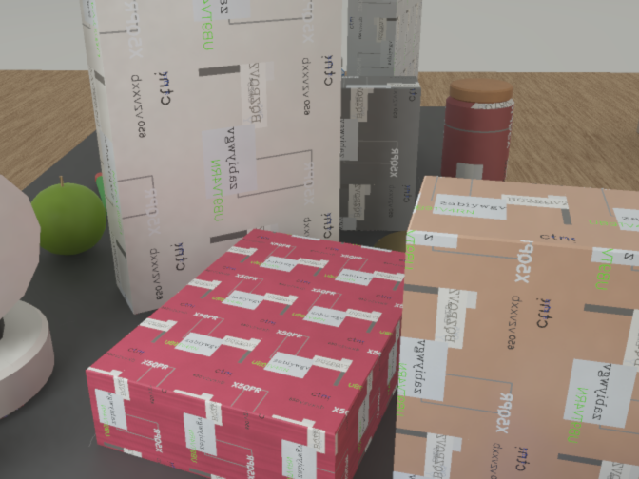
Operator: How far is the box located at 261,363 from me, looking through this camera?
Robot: 16.8 inches, roughly.
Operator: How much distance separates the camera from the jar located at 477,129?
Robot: I'd say 32.6 inches.
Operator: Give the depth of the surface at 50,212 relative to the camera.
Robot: 25.8 inches.
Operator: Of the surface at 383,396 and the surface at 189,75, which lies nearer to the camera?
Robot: The surface at 383,396, I think.
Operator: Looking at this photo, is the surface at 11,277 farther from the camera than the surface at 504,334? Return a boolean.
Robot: True
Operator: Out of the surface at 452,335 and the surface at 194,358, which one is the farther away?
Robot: The surface at 194,358 is further away.
